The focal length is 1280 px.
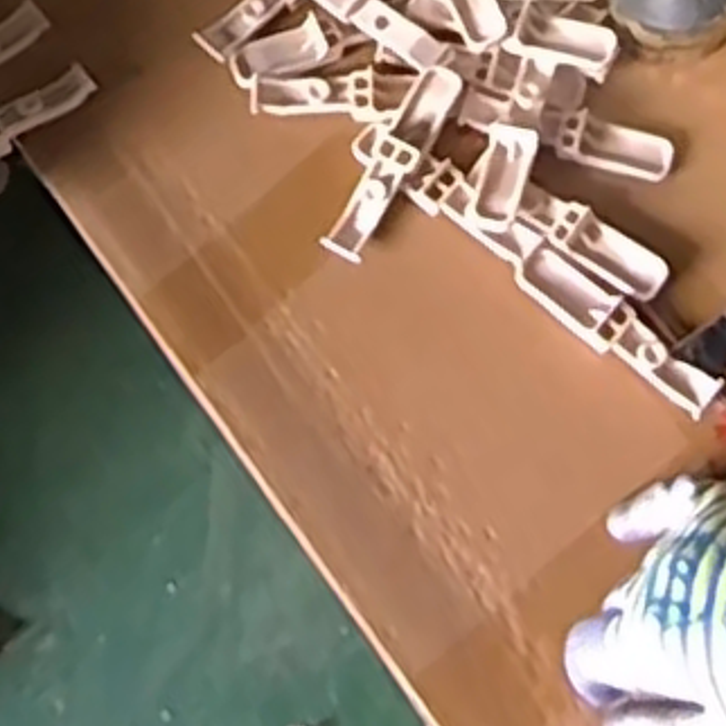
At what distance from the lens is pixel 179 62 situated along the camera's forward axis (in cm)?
60.9

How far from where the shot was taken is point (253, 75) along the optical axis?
608 millimetres

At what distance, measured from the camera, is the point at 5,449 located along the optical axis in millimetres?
918

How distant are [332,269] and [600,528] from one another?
0.163 meters

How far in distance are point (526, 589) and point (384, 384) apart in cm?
10.4

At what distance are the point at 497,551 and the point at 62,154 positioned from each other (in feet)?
0.877

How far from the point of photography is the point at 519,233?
57.6 cm

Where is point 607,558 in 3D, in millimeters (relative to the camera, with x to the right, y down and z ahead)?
(102, 79, 551)

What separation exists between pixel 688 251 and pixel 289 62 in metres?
0.209

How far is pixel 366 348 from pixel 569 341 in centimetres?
9.0

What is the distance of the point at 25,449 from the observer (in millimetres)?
917

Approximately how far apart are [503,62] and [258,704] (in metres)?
0.482

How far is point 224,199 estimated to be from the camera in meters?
0.597

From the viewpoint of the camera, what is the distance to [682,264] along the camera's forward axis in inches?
22.78

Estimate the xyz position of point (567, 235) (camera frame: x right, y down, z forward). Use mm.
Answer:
(92, -58, 575)

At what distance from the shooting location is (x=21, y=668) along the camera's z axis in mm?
896

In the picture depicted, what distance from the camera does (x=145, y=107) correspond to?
23.87 inches

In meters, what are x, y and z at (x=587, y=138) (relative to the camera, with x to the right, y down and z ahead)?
(0.105, -0.105, 0.589)
